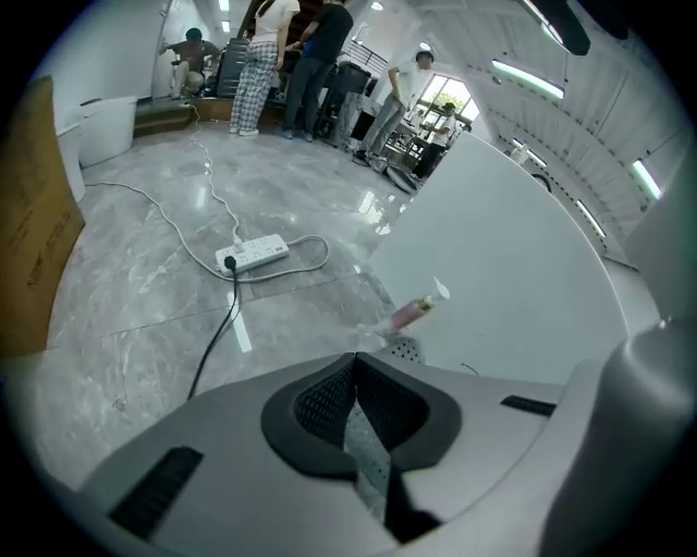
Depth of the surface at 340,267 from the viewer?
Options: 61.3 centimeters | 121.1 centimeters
61.3 centimeters
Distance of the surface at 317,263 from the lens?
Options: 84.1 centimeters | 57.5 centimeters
57.5 centimeters
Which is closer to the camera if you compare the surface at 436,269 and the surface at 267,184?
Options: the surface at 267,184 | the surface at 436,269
the surface at 436,269
